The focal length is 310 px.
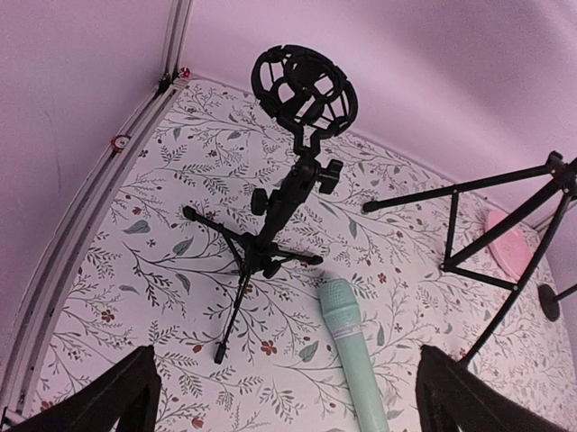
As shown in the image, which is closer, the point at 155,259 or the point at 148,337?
the point at 148,337

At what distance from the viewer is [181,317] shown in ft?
1.01

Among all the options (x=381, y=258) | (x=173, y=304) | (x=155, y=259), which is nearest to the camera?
(x=173, y=304)

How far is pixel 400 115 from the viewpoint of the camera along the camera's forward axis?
1.999 ft

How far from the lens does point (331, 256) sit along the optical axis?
0.43 meters

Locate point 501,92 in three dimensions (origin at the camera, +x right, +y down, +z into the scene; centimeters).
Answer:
(46.5, -25.9, 51.5)

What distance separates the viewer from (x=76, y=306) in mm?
265

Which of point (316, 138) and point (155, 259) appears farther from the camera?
point (155, 259)

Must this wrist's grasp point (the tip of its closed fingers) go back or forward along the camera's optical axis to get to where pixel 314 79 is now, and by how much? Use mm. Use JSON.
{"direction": "forward", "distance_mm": 161}

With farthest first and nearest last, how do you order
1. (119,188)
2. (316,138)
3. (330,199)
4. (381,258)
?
(330,199) > (381,258) > (119,188) > (316,138)

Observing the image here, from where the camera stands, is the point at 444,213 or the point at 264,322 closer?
the point at 264,322

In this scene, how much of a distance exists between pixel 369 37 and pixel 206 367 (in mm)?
576

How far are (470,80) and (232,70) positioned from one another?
1.610 feet

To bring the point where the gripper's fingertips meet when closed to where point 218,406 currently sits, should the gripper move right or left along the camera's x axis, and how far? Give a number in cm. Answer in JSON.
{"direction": "left", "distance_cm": 6.9}

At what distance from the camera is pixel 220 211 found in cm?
40.3

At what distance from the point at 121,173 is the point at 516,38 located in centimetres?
74.0

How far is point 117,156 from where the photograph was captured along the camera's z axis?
0.44 meters

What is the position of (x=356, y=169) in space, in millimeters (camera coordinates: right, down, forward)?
(133, -80, 564)

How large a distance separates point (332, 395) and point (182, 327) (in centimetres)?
18.8

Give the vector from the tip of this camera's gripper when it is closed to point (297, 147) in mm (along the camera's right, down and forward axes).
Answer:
(8, -100, 129)

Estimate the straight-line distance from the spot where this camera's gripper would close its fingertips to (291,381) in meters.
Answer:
0.25

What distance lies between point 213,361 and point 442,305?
1.225 ft

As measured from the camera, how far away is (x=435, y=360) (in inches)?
3.16

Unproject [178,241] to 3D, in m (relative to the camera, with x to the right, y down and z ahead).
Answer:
(-0.130, 0.035, 0.355)

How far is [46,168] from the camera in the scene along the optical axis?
279 millimetres

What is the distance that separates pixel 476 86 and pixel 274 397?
66.0 centimetres

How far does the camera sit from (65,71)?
24.6 centimetres
